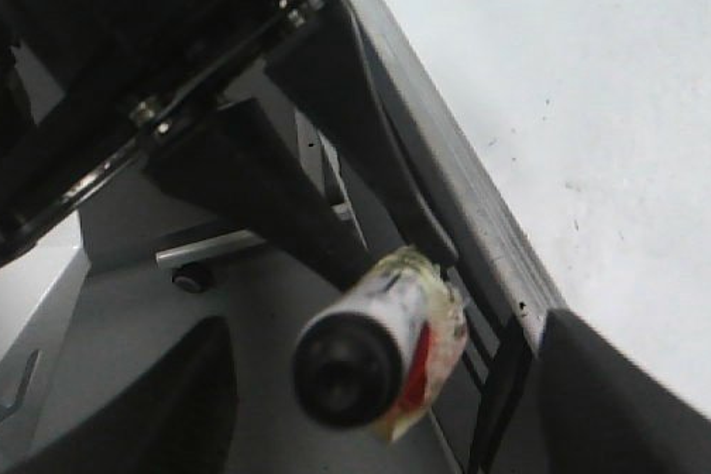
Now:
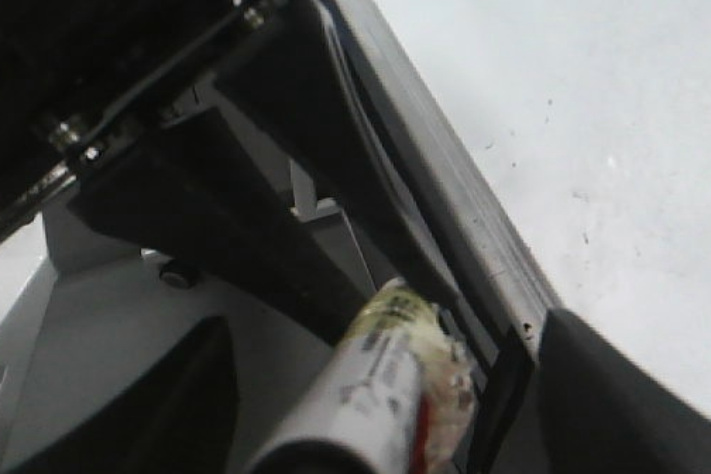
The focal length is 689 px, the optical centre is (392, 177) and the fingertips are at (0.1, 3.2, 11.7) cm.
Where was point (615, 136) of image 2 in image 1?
[605, 131]
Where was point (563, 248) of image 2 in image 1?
[556, 234]
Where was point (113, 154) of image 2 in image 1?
[178, 130]
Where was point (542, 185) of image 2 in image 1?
[539, 177]
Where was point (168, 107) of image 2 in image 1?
[220, 94]
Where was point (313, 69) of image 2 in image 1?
[340, 59]
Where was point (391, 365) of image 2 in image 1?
[403, 287]
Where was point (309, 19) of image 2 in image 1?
[341, 18]
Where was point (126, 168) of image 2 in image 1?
[191, 140]
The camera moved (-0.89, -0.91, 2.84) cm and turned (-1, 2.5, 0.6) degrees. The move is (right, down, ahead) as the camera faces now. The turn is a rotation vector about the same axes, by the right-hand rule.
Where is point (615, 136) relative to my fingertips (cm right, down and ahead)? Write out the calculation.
Same point in image 1: (605, 131)
Lens distortion: small
With the camera's turn undone = (605, 131) rotated by (1, -2.5, -0.6) degrees = (572, 118)
Parallax in x = 572 - 615 = -43 px
Pixels from centre = 572 - 392 = 180 px
Depth = (focal length * move right - pixels from centre * move ahead) / parallax = (689 * (-0.89) - 180 * 2.84) / (-43) = (-613.21 - 511.2) / (-43) = -1124.41 / (-43) = 26.1 cm
Right of the camera = (x - centre x) * depth / focal length = (615 - 392) * 26.1 / 689 = 8.4 cm
Down from the camera = (y - centre y) * depth / focal length = (136 - 177) * 26.1 / 689 = -1.6 cm
From the fingertips = (right, down, depth) - fingertips = (8.4, -1.6, 26.1) - (0.1, 3.2, 11.7) = (8.3, -4.8, 14.4) cm
Would closing now pinch that exact spot? no
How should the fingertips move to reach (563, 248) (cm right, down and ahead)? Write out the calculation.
Same point in image 1: (556, 234)
Lens distortion: small
With the camera's turn undone = (556, 234) rotated by (1, -2.5, -0.6) degrees = (525, 220)
Parallax in x = 525 - 563 = -38 px
Pixels from centre = 525 - 392 = 133 px
Depth = (focal length * move right - pixels from centre * move ahead) / parallax = (689 * (-0.89) - 133 * 2.84) / (-38) = (-613.21 - 377.72) / (-38) = -990.93 / (-38) = 26.1 cm
Right of the camera = (x - centre x) * depth / focal length = (563 - 392) * 26.1 / 689 = 6.5 cm
Down from the camera = (y - centre y) * depth / focal length = (248 - 177) * 26.1 / 689 = 2.7 cm
From the fingertips = (right, down, depth) - fingertips = (6.5, 2.7, 26.1) - (0.1, 3.2, 11.7) = (6.4, -0.5, 14.4) cm
Would closing now pinch that exact spot? no
